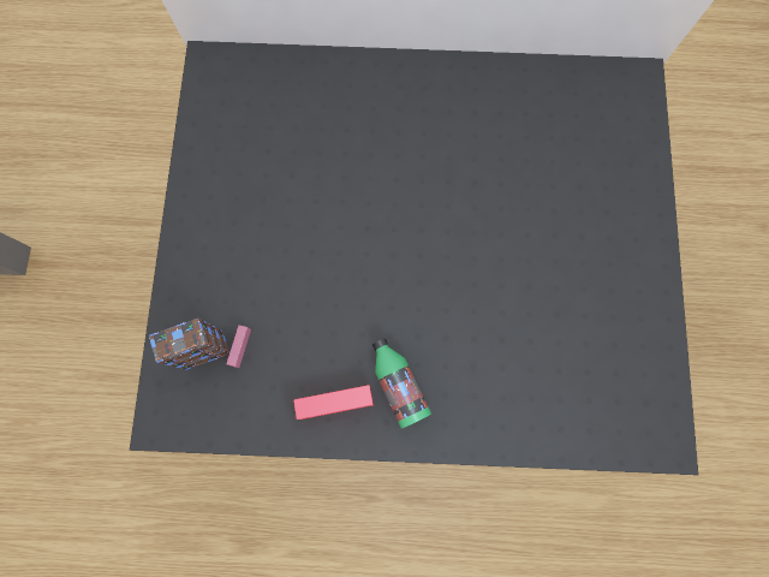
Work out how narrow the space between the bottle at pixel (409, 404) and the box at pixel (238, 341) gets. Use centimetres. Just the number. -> 25.4
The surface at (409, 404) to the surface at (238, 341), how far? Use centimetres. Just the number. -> 36.3
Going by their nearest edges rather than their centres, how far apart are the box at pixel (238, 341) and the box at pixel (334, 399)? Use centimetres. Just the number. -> 13.8
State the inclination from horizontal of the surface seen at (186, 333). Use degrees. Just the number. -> 0
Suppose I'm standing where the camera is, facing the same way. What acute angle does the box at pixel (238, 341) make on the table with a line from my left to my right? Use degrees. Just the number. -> 76
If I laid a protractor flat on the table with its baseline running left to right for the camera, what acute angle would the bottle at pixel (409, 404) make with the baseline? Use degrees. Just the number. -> 65
